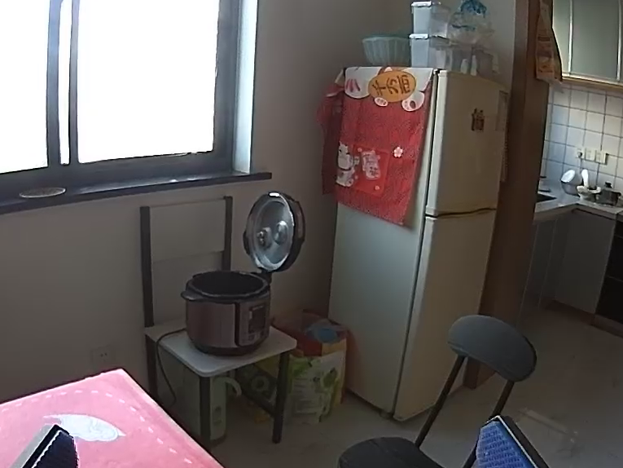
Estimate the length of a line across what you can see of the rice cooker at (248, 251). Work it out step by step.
Real size: about 57.5 cm
Endpoints: (210, 353), (270, 192)
Size in the image = sqrt((270 - 210)^2 + (353 - 192)^2) = 172 px
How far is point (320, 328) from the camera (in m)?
2.059
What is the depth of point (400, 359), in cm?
189.3
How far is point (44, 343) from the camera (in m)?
1.523
